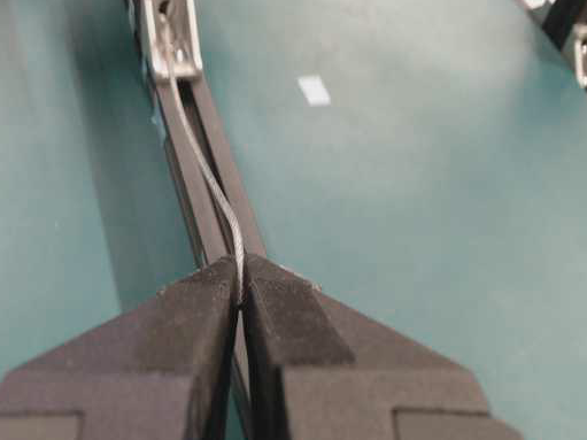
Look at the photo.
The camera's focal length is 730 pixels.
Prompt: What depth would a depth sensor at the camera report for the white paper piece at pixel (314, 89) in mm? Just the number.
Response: 335

